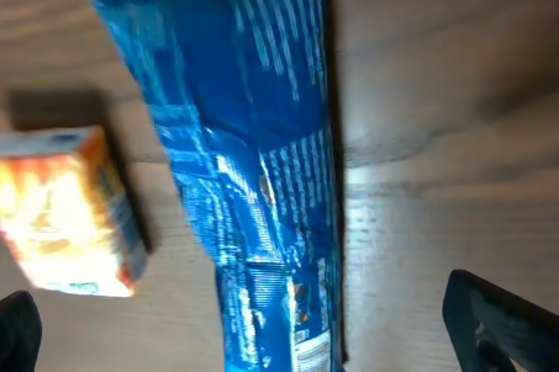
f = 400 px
Operator: After mirroring the image top-to-bottom, which would appear higher, the blue packet seen at (210, 10) or the orange packet seen at (42, 175)?
Robot: the orange packet
Operator: If a photographer sorted just the blue packet seen at (210, 10) and the orange packet seen at (42, 175) into near and far layers, would the blue packet seen at (210, 10) go in the foreground or the background?
Robot: the foreground
Operator: Would moving the blue packet seen at (210, 10) rightward in the camera view bring it horizontally closer to the orange packet seen at (42, 175)?
Robot: no
Operator: A pointer held at the orange packet seen at (42, 175) should indicate the blue packet seen at (210, 10). Which way in the image does it aim horizontally, left or right?
Robot: right
Operator: If this were one lens of a stereo pair, which would show the smaller disparity between left and right images: the blue packet seen at (210, 10) or the orange packet seen at (42, 175)?
Robot: the orange packet
